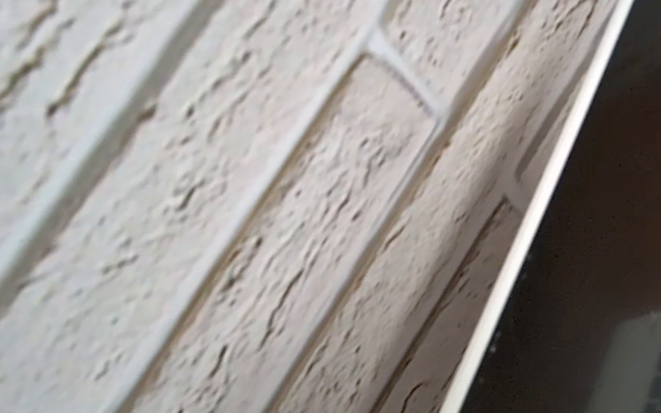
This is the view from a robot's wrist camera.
### Depth estimate for the point at (x=383, y=296), please. Report lengths in centimetres. A rough figure will do.
Roughly 22 centimeters from the viewpoint.

### Tell me the distance between the camera and the point at (x=280, y=138). Report lengths in centimetres. A rough figure will do.
Depth: 20 centimeters.

### i need the depth for the point at (x=163, y=87)
Report lengths in centimetres. A rough figure will do.
I'd estimate 18 centimeters.

### Checking: how far is the point at (x=115, y=287) from my camera right now (centimetres)? A rough figure will do.
It's 19 centimeters away.

### Guess how far the point at (x=289, y=66) is from the lens. Report lengths in centimetres. A rough figure will do.
I'd say 19 centimeters.

